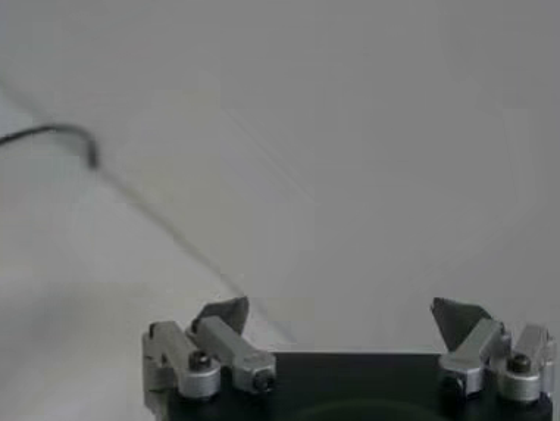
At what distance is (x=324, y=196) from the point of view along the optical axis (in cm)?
48.7

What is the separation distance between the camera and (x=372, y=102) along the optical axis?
1.391ft

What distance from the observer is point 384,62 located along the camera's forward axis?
0.41 m

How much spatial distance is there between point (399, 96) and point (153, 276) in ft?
0.90

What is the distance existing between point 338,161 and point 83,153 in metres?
0.27

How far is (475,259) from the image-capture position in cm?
40.5

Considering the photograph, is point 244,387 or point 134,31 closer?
point 244,387

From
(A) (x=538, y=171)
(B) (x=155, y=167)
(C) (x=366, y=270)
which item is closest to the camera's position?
(A) (x=538, y=171)

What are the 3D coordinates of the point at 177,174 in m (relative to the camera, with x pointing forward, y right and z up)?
(0.554, -0.115, 0.041)

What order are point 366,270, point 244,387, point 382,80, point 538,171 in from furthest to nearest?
point 366,270, point 382,80, point 538,171, point 244,387

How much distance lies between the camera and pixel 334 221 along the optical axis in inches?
19.17

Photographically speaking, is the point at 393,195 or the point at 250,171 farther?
the point at 250,171

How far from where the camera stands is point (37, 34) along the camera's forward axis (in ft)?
1.66

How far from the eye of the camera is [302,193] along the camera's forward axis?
50.2 cm

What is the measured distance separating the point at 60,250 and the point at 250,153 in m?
0.20

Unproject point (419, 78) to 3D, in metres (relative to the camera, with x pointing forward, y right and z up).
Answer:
(0.391, 0.117, 0.110)

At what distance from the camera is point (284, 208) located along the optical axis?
0.52m

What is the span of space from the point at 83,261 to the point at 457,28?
368mm

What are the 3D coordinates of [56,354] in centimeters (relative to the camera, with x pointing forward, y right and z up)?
(37.2, -16.4, -10.5)

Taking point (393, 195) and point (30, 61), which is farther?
point (30, 61)

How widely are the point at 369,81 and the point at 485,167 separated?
12.5cm

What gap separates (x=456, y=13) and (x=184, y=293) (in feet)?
1.11

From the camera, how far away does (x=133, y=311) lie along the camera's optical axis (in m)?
0.42
